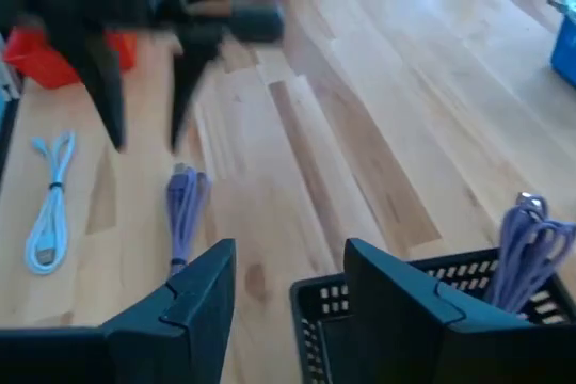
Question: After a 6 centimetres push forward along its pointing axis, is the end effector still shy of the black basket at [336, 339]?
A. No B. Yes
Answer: B

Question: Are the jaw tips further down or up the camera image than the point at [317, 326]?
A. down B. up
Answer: B

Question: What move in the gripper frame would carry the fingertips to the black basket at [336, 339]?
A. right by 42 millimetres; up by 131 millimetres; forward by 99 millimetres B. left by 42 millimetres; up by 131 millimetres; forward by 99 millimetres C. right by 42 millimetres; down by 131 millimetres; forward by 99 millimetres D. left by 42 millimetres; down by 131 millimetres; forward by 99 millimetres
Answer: C

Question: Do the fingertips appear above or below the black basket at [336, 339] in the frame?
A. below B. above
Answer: B

